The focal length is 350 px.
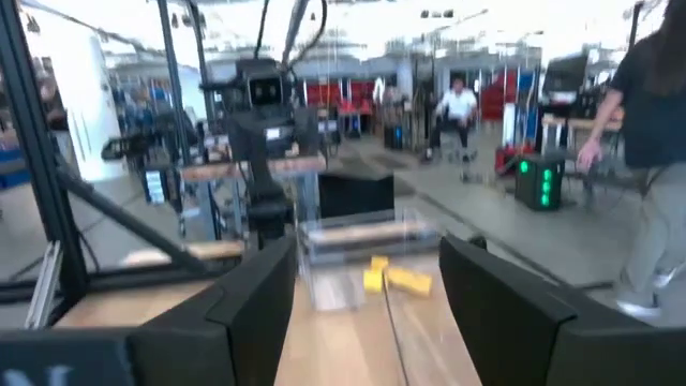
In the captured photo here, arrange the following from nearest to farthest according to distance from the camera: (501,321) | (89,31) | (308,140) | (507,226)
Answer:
(501,321) < (308,140) < (507,226) < (89,31)

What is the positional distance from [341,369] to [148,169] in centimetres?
178.8

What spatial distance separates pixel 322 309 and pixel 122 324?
0.31m

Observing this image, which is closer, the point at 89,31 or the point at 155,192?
the point at 155,192

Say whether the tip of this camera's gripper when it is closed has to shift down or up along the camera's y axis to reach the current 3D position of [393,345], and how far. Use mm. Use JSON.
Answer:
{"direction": "down", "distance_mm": 188}

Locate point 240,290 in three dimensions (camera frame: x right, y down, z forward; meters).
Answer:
(-0.020, 0.020, 0.068)

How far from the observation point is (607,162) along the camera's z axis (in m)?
2.99

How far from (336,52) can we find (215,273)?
4.84 metres

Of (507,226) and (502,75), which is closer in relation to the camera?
(507,226)

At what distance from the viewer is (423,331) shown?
0.48m

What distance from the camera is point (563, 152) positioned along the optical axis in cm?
330.9

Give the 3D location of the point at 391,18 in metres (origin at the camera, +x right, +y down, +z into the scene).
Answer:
(0.704, -2.390, 4.819)

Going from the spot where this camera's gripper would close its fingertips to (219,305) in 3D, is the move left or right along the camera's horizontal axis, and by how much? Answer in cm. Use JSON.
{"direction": "left", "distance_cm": 3.3}

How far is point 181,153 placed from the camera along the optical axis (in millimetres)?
2124

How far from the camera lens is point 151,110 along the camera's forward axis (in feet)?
15.63

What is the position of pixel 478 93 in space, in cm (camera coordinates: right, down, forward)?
(196.7, -137.8, 494.9)

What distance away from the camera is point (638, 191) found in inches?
107.49

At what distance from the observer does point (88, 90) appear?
453.5 cm

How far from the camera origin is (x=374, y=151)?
17.579 feet

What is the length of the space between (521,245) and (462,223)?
53.1cm

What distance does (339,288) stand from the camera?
56.3 cm

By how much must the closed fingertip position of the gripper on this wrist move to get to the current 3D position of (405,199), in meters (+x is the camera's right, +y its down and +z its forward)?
(0.661, 0.086, 3.516)

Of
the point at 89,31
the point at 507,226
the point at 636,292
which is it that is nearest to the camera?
the point at 636,292

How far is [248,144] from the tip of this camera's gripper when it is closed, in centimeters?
35.7

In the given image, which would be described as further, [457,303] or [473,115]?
[473,115]

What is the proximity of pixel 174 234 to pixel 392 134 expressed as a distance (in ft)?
11.16

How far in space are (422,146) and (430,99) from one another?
27.14 inches
